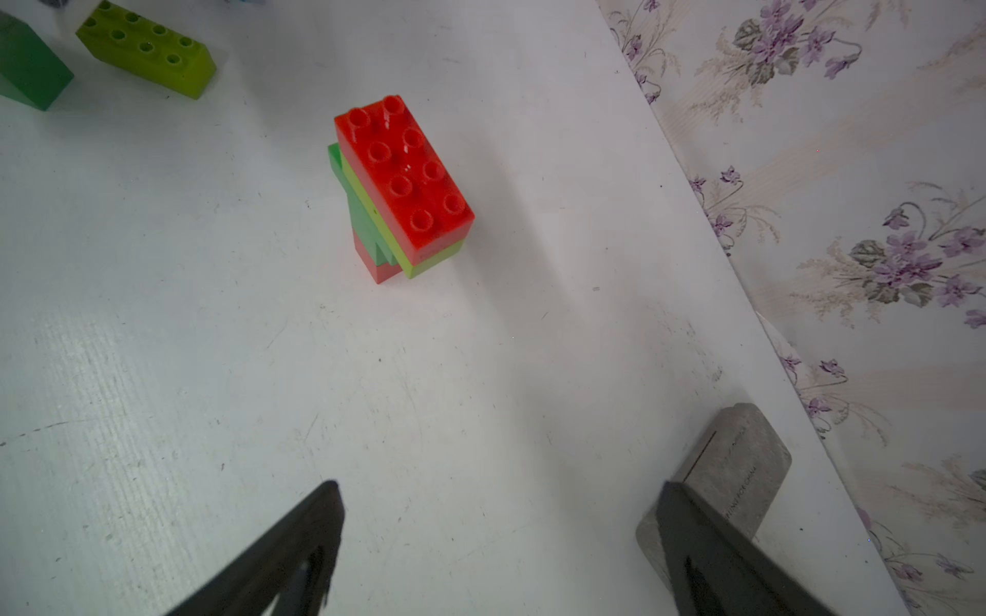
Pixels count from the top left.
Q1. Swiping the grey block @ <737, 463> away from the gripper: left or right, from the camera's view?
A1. right

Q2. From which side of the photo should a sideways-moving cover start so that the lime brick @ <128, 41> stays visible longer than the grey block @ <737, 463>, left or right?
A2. right

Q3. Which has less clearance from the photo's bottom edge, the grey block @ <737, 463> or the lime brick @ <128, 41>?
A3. the grey block

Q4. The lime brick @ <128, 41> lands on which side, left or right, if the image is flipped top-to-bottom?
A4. left

